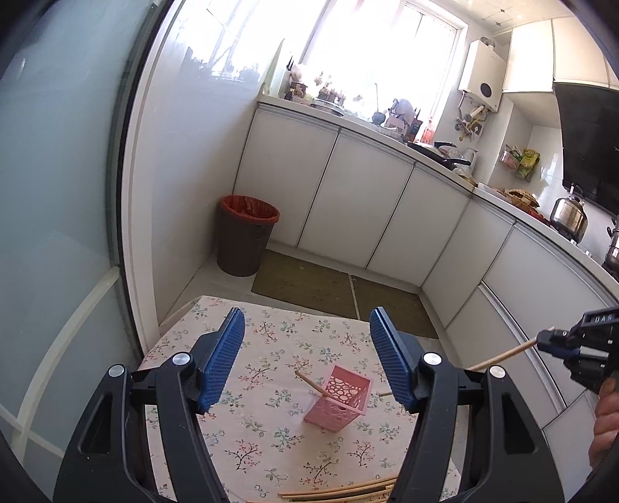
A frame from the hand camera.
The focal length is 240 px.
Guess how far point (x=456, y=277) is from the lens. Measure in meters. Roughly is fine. 1.08
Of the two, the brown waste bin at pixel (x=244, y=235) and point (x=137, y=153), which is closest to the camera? point (x=137, y=153)
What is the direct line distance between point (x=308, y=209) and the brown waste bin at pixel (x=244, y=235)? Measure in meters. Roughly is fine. 0.38
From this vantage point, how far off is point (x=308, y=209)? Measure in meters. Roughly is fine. 1.17
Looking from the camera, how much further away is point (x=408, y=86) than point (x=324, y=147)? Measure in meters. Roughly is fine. 0.34
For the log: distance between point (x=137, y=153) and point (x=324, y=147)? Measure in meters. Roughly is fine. 0.94
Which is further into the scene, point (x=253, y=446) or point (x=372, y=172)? point (x=372, y=172)
